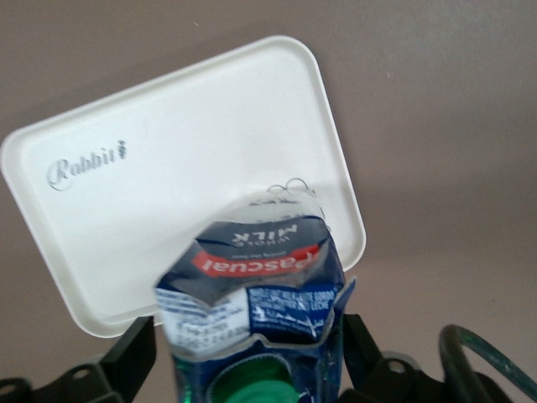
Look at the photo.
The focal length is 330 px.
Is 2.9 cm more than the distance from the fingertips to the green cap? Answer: No.
